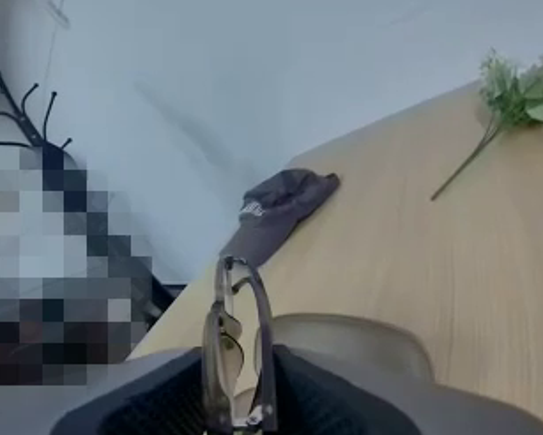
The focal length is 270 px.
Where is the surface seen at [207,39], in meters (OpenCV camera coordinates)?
(-0.233, -0.694, 0.906)

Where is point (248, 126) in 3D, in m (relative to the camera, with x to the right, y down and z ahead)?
(-0.092, -0.384, 1.089)

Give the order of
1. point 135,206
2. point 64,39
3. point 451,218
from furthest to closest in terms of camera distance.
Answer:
1. point 135,206
2. point 64,39
3. point 451,218

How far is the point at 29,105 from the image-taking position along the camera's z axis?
187.6cm

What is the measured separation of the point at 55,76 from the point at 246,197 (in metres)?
1.975

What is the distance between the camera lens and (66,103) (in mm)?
1582

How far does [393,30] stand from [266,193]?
24.25 inches

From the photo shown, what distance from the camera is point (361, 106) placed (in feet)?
2.780

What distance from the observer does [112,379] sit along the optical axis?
0.068 meters

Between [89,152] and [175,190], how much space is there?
38.54 inches

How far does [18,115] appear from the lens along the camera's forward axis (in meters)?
0.811

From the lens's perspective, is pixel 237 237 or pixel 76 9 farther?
pixel 76 9

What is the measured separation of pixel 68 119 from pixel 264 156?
5.720 ft

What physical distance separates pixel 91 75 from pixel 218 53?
97.7cm

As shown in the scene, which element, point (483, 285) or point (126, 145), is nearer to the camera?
point (483, 285)

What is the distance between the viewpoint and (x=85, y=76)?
1312mm

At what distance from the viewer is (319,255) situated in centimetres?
42.4

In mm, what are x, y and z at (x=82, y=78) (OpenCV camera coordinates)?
(-1185, -896, 1338)

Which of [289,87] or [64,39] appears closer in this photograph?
[289,87]

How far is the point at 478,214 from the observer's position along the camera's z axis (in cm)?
30.1

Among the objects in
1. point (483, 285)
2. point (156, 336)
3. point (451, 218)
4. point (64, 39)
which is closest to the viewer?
point (483, 285)

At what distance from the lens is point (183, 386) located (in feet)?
0.274

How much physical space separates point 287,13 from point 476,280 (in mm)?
893
